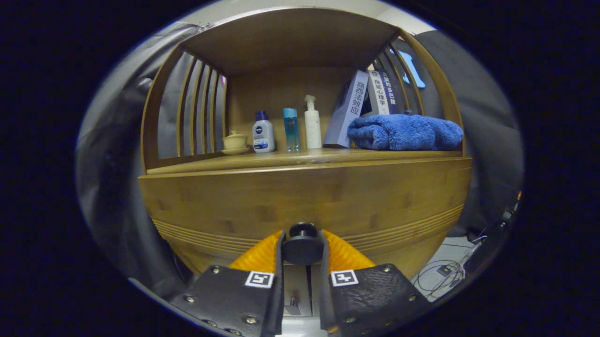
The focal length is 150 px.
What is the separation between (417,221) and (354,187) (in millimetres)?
123

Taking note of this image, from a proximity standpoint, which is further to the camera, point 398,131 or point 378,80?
point 378,80

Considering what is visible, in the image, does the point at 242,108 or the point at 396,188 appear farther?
the point at 242,108

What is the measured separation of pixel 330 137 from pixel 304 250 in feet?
1.182

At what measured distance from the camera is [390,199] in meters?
0.152

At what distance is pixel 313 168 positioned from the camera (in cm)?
14.5

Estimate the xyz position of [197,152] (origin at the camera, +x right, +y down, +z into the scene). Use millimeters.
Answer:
(-281, -68, 333)

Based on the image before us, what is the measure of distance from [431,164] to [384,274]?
0.550 ft

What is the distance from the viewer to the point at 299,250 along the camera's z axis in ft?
0.364

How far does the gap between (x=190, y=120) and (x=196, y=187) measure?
0.271m

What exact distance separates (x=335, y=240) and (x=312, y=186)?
0.204ft

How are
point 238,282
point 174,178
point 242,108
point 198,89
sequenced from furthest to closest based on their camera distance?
point 242,108, point 198,89, point 174,178, point 238,282

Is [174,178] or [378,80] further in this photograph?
[378,80]

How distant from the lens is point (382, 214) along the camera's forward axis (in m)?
0.155

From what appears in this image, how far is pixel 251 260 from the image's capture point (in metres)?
0.086

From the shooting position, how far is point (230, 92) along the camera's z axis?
1.505 ft

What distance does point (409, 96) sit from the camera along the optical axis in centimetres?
25.6

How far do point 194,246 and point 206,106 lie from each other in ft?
1.333

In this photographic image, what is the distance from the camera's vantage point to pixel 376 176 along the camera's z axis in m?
0.147

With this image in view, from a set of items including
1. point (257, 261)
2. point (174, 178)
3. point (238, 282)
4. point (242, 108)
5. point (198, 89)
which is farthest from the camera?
point (242, 108)

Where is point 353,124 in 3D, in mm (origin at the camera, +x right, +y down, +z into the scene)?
(105, -124, 299)

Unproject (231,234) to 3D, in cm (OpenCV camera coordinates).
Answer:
(-8.7, 8.2, 15.8)

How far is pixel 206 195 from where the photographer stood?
0.489 feet
